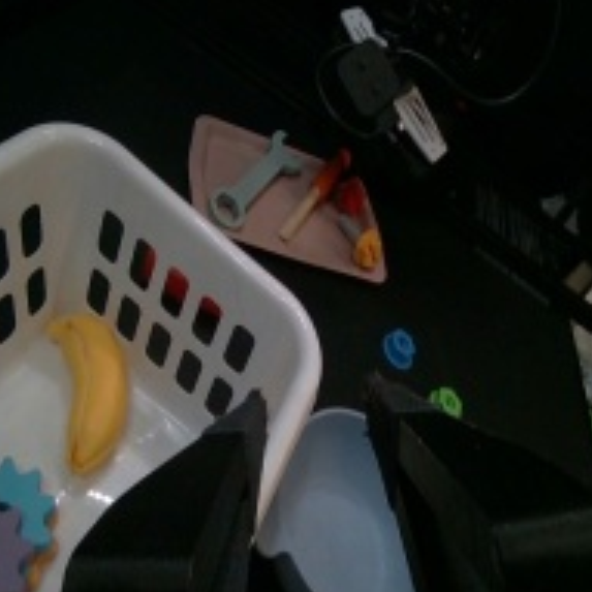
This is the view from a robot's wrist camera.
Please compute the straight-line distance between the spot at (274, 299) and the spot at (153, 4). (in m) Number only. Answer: 0.470
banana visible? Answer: Yes.
